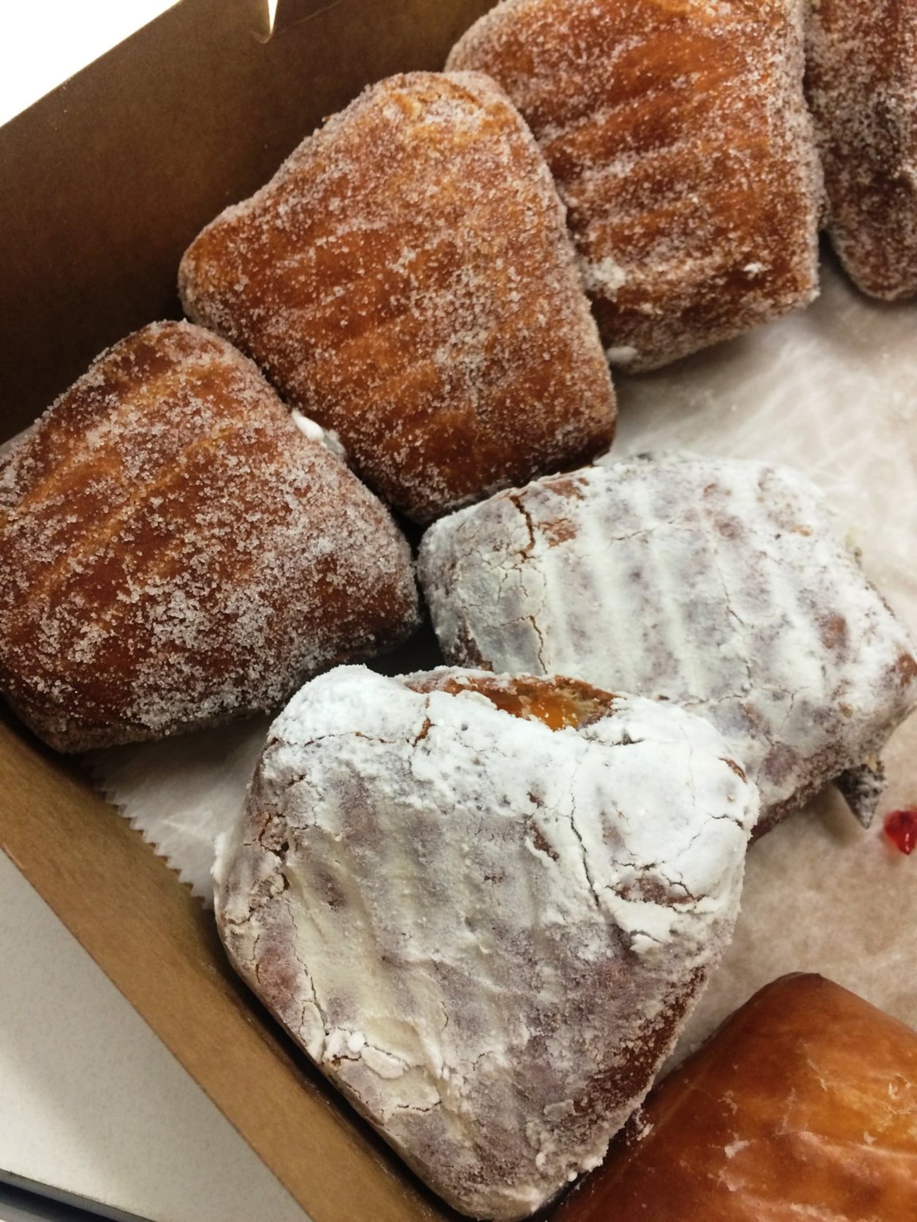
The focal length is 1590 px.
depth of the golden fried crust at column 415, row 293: 350 mm
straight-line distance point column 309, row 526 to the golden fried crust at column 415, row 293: 57 mm
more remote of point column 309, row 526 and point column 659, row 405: Point column 659, row 405
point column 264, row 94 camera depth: 377 mm
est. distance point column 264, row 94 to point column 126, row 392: 85 mm
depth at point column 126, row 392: 346 mm
